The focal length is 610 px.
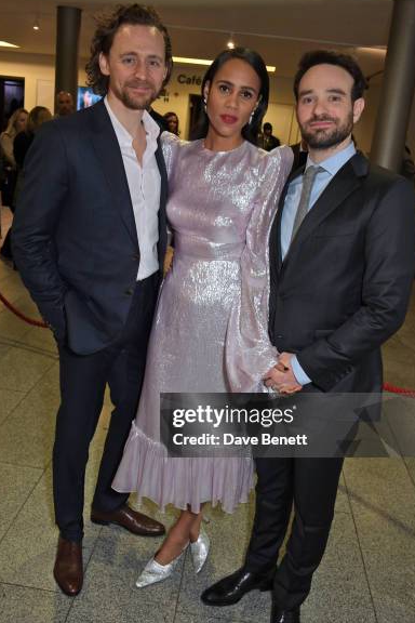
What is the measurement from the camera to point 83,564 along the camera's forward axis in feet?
8.06

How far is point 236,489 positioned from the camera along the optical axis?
2.33 m

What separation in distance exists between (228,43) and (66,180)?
34.2ft

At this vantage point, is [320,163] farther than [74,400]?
No

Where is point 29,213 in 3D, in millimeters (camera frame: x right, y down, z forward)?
(-574, -316, 1958)

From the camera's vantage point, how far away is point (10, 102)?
18332mm

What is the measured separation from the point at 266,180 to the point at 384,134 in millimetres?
6464

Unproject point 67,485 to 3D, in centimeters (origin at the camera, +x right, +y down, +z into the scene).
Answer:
(-55, 68, 236)

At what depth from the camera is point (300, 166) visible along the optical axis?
7.12 ft

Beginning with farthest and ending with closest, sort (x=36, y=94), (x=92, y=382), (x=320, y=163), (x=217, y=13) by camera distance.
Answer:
(x=36, y=94)
(x=217, y=13)
(x=92, y=382)
(x=320, y=163)

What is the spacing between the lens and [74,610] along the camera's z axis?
2.19m

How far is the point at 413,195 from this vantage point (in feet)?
5.76

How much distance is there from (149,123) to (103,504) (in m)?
1.65

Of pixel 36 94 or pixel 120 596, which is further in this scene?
pixel 36 94

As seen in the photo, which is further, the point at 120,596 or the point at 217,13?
the point at 217,13

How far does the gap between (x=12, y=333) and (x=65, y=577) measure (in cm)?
315

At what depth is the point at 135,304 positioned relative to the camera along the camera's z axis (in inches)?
88.3

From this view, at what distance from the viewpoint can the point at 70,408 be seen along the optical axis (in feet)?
7.47

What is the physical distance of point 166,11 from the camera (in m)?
9.18

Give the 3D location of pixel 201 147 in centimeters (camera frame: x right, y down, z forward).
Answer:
(-2, -60, 222)

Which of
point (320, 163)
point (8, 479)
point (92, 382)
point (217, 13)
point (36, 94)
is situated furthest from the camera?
point (36, 94)

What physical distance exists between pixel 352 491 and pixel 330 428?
140 centimetres

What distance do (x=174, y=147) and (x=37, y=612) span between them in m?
1.76
